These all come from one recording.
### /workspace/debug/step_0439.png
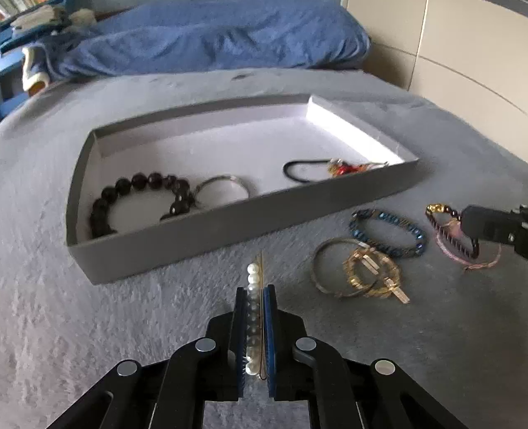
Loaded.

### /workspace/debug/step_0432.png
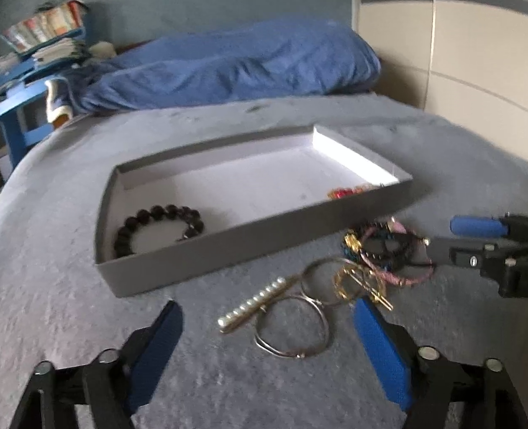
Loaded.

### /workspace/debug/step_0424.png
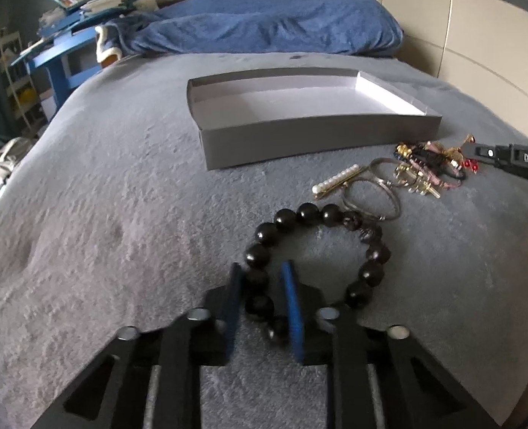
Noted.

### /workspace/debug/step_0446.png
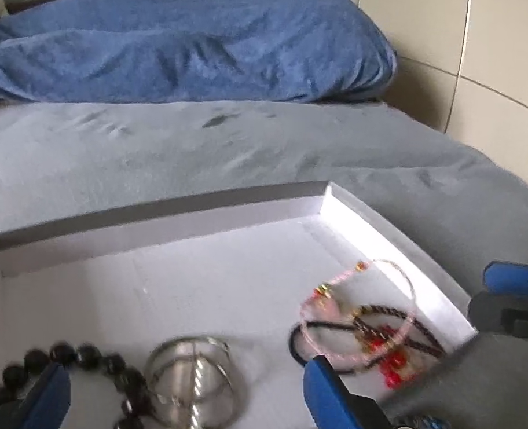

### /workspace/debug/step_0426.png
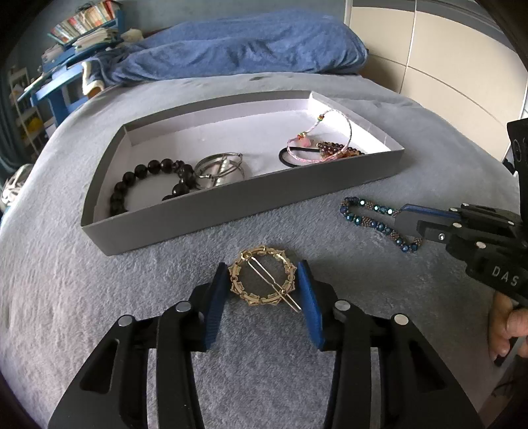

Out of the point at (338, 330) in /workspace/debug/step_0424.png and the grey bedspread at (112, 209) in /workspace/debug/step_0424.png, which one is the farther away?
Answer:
the grey bedspread at (112, 209) in /workspace/debug/step_0424.png
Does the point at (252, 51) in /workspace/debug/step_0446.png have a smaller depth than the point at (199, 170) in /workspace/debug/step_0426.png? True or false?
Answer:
false
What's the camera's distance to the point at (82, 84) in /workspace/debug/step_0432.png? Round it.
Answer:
~0.74m
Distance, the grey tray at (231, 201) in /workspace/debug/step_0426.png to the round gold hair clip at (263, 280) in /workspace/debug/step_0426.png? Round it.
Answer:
~0.05m
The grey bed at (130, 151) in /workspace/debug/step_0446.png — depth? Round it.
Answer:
~0.44m
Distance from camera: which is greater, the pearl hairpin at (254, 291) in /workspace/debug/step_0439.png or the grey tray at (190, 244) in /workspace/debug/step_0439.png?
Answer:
the grey tray
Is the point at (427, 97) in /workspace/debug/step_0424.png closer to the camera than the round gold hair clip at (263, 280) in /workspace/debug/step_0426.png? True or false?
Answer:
false
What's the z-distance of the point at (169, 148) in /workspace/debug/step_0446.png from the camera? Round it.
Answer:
~0.46m
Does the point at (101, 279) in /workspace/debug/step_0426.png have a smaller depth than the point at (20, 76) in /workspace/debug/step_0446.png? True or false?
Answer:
true
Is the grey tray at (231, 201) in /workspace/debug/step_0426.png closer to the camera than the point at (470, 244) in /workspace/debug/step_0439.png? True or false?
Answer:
true
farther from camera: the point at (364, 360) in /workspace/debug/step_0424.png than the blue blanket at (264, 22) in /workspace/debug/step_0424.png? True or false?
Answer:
false
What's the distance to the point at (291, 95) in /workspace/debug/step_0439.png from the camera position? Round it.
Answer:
~0.32m
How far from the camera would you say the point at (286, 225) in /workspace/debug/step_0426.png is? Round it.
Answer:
~0.14m
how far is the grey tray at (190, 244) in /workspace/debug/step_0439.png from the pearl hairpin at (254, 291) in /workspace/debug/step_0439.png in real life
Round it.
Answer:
~0.05m
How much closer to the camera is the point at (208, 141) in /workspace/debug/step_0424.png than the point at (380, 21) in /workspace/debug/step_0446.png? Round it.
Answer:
1.49m
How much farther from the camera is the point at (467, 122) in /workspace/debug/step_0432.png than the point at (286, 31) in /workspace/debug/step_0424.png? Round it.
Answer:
0.24m
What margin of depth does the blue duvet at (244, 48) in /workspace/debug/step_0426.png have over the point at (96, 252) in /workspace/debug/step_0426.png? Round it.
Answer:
~0.54m
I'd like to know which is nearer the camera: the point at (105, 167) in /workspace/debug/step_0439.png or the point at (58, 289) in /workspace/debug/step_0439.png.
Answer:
the point at (58, 289) in /workspace/debug/step_0439.png
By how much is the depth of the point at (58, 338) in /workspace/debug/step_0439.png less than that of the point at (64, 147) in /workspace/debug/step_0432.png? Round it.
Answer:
0.40m
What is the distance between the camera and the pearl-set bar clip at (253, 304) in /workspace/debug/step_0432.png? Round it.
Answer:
~0.16m
